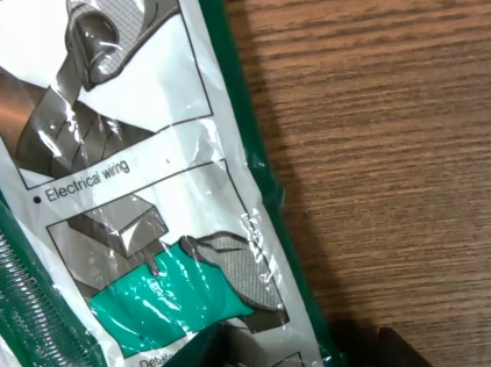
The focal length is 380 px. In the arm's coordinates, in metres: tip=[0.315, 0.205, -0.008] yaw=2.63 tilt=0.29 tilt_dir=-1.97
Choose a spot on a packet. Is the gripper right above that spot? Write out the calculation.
Packet: at (109, 235)
Where the gripper would land: (298, 345)
Gap right in the picture ≈ -0.046 m
Gap up in the picture ≈ 0.028 m
Picture right, in the arm's axes = (cos(yaw), sin(yaw)) = (cos(2.63), sin(2.63)) = (-0.872, 0.490)
Picture up, in the arm's axes = (-sin(yaw), cos(yaw)) = (-0.490, -0.872)
Move = gap right × picture right + gap up × picture up = -0.046 × (-0.872, 0.490) + 0.028 × (-0.490, -0.872) = (0.026, -0.047) m
Goal = tip + move = (0.315, 0.205) + (0.026, -0.047) = (0.341, 0.158) m
Length of the move = √(0.026² + (-0.047)²) = 0.054 m
Lined up (within 0.02 m)? 0.054 ≥ 0.02, so no
